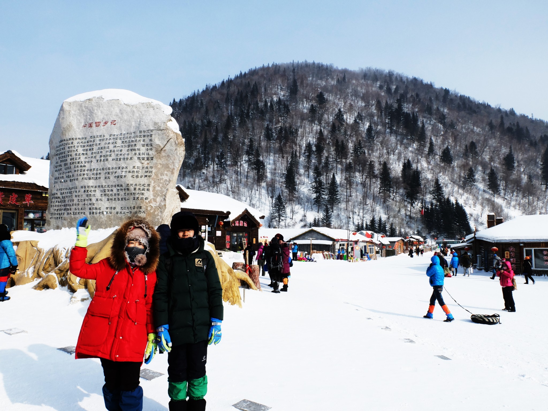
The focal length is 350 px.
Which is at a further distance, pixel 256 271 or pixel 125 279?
pixel 256 271

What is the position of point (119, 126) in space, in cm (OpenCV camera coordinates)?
(-376, -192, 839)

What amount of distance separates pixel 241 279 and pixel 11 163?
15.8 metres

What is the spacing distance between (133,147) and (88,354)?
259 inches

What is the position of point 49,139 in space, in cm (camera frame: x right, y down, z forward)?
(-604, -177, 930)

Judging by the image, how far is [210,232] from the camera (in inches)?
1212

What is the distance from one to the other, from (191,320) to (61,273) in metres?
5.91

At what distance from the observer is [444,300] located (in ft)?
38.7

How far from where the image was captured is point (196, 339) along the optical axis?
8.58ft

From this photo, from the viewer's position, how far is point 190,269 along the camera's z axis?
272cm

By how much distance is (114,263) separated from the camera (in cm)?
256

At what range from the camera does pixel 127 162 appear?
812 cm

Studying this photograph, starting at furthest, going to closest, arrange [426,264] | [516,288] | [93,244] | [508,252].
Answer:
[426,264], [508,252], [516,288], [93,244]

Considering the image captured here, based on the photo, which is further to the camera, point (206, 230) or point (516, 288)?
point (206, 230)

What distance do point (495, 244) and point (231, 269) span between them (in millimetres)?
21558

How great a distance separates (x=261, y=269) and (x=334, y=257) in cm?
2656

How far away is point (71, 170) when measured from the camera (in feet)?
28.1

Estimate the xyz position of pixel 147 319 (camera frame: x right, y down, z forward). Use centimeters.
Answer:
(-96, 86, 261)

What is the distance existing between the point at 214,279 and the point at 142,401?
1147 mm

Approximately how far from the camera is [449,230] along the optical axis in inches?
2926

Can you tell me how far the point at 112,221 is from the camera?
26.5 ft

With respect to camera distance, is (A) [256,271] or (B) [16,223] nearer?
(A) [256,271]

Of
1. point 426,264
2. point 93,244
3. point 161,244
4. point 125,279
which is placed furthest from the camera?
point 426,264
